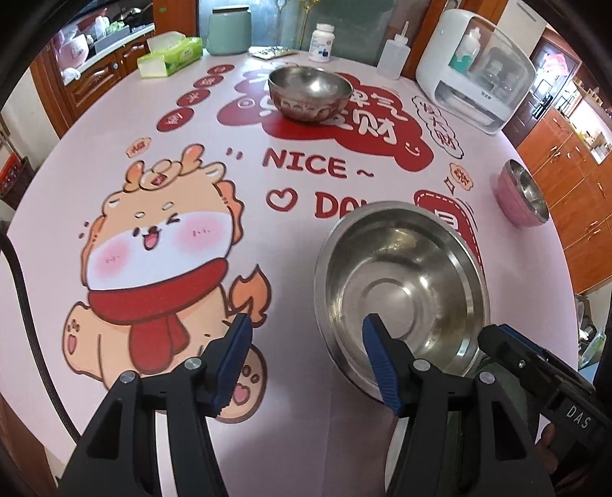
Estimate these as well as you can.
Question: Does the gap between the lens and point [208, 166] exceed 10 centimeters? Format: JSON
Answer: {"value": true}

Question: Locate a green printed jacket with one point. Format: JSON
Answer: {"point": null}

